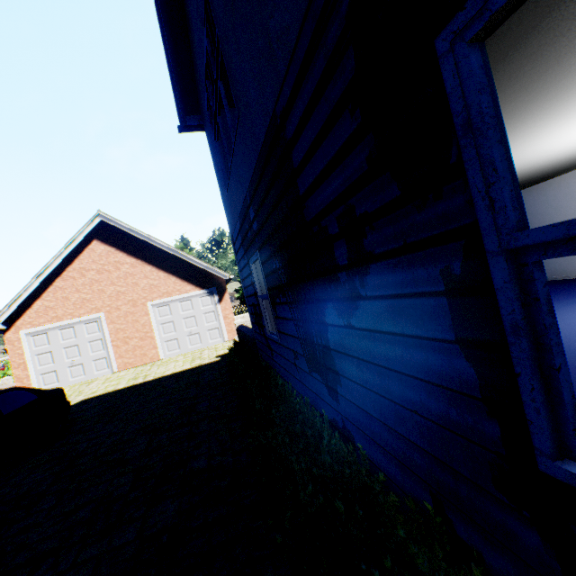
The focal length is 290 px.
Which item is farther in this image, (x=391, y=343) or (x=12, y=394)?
(x=12, y=394)

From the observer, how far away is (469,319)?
1188 mm

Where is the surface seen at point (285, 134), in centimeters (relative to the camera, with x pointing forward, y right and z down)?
(258, -2, -137)

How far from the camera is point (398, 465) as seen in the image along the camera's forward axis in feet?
6.66

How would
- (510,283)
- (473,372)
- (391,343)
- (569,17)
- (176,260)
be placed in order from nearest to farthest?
(510,283) → (473,372) → (391,343) → (569,17) → (176,260)

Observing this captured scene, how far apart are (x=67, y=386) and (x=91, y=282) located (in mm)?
5041

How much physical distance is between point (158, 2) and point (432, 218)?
8185 millimetres

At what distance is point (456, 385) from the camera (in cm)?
134

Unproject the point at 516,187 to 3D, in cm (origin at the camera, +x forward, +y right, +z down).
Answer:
(108, 85, -38)

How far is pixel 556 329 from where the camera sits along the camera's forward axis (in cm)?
97

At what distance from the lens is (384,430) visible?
210 centimetres

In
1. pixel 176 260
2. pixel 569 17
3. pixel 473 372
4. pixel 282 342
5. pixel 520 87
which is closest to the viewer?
pixel 473 372

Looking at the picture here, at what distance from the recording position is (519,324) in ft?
3.24

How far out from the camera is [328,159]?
1.96 metres

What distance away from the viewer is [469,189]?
106 centimetres

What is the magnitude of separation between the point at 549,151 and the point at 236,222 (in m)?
6.43

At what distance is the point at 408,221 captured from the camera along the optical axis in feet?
4.57

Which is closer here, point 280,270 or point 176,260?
point 280,270

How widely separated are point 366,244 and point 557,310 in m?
6.89

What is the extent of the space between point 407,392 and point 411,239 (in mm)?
928

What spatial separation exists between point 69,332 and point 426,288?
16.9m

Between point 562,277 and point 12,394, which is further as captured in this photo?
point 562,277

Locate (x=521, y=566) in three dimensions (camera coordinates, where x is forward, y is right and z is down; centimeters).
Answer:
(123, 99, 119)
